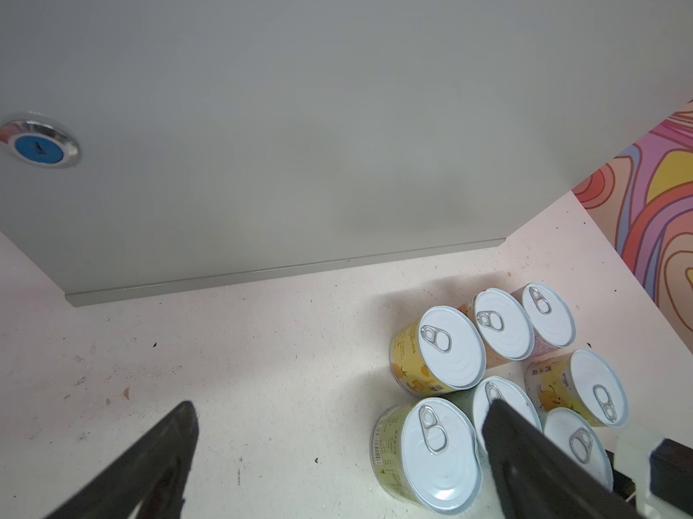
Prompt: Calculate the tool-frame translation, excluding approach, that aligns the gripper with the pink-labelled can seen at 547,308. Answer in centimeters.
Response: 25.2 centimetres right, then 13.2 centimetres down

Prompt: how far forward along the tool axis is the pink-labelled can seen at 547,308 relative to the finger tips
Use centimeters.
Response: 22.6 centimetres

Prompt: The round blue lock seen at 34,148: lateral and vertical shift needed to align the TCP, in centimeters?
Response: 13.7 centimetres left, then 6.6 centimetres up

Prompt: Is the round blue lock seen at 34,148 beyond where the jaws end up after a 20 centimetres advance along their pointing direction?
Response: nope

